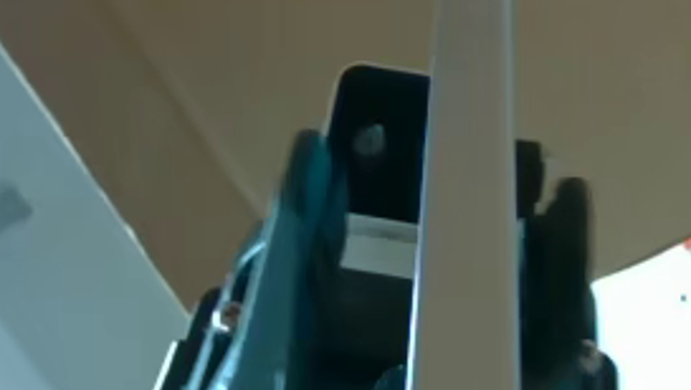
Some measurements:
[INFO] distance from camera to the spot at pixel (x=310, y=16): 794 mm
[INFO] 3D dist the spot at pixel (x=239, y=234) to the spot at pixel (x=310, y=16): 250 mm
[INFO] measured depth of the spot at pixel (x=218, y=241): 907 mm
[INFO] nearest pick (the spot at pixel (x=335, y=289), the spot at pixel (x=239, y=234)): The spot at pixel (x=335, y=289)
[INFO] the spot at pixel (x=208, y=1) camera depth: 824 mm
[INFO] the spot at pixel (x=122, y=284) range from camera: 2498 mm
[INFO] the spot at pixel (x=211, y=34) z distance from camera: 836 mm
